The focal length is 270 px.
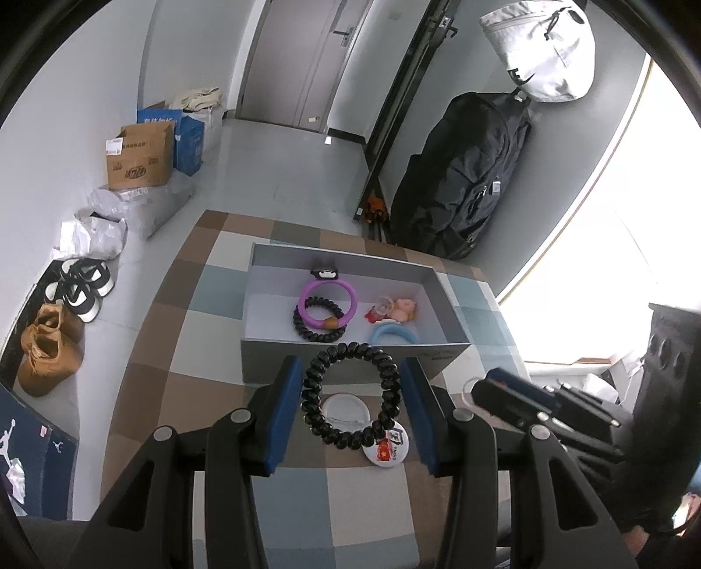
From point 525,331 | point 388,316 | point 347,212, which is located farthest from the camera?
point 347,212

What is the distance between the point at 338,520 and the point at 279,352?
0.418 feet

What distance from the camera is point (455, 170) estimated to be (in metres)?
0.455

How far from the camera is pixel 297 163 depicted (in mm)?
1493

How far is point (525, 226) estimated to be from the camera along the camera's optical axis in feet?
1.432

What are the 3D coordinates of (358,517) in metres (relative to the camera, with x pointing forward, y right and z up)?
(0.146, 0.006, -0.156)

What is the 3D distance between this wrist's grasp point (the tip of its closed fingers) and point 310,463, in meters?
0.095

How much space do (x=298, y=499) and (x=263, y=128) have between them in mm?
2408

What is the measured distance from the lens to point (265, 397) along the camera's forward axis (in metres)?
0.087

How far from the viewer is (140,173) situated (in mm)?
688

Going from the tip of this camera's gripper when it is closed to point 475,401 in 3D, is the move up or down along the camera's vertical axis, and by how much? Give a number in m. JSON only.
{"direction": "down", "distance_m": 0.028}

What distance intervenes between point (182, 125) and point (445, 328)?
1.312 metres

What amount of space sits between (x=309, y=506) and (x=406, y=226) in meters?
0.586

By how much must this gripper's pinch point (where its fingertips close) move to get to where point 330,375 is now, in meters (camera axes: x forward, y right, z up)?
(0.073, -0.015, -0.025)

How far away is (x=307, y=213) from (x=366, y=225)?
27.3 centimetres

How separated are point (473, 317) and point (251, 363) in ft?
0.942

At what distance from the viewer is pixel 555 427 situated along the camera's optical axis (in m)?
0.097

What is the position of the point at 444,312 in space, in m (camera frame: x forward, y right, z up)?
(0.248, 0.090, -0.014)

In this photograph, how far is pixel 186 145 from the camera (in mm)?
901

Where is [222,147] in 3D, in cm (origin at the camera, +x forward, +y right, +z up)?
(139.8, -81.8, 97.3)

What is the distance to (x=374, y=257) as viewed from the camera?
0.246 metres

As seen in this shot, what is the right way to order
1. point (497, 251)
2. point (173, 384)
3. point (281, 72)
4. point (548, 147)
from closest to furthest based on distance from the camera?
point (173, 384) → point (548, 147) → point (497, 251) → point (281, 72)

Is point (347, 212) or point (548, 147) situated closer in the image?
point (548, 147)

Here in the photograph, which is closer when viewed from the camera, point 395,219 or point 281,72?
point 395,219

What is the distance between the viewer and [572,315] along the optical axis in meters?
0.565

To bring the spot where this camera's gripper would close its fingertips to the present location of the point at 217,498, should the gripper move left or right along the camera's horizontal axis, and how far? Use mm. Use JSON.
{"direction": "left", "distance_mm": 30}
